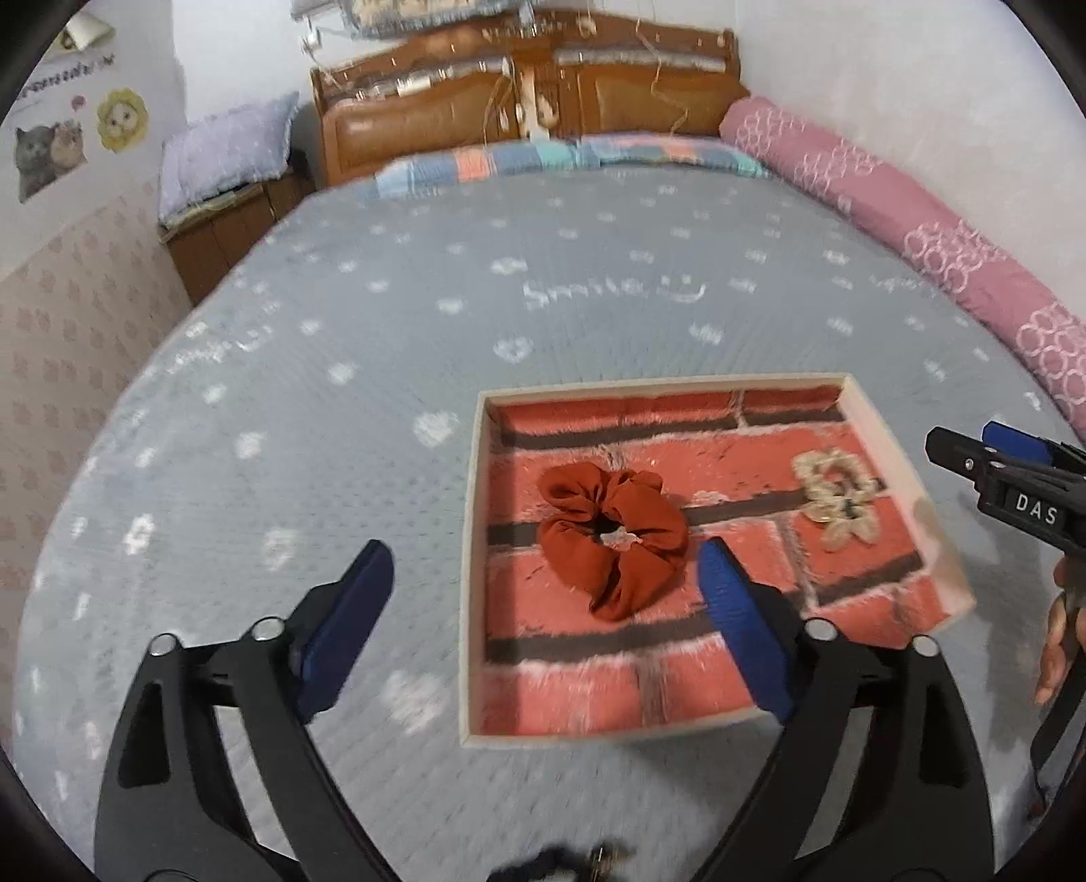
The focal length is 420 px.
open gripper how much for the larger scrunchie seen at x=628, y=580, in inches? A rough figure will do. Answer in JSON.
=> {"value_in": 3}
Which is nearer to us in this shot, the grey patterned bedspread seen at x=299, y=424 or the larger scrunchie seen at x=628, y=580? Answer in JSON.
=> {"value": "larger scrunchie"}
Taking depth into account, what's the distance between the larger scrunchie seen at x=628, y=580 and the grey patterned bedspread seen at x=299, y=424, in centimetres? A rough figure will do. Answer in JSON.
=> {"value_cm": 33}
